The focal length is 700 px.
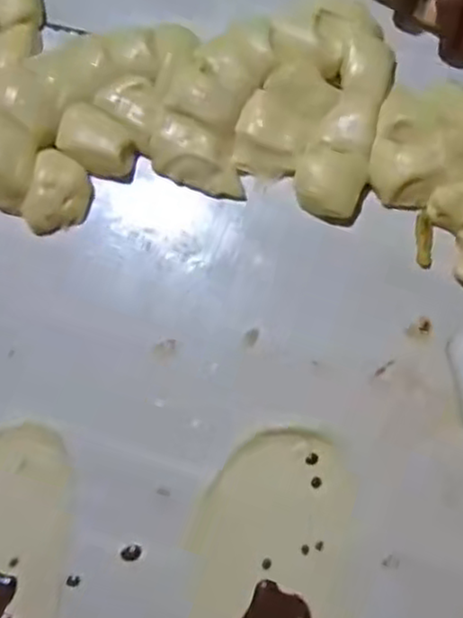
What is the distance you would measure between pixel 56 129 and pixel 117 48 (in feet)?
0.225

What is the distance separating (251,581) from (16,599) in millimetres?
127

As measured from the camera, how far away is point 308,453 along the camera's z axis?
1.399ft

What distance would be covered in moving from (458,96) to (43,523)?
364 mm

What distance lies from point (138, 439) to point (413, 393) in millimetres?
167

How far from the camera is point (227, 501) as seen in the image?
42.8cm

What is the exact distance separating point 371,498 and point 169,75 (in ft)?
0.983

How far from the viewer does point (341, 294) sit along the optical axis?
0.461 meters

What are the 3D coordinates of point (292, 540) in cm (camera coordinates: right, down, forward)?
(3.8, 13.0, 41.8)

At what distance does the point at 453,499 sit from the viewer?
0.415 m

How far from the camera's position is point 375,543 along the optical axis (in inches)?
16.40

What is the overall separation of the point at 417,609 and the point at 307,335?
17.1cm

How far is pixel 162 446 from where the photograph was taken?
1.442ft

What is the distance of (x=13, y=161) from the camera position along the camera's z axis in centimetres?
45.5

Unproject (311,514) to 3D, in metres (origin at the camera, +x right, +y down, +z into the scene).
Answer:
(0.049, 0.117, 0.420)

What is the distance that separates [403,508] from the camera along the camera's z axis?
418mm

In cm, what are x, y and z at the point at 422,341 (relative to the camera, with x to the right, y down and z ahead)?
(12.0, 2.0, 43.1)

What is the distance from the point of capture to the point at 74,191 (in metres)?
0.459
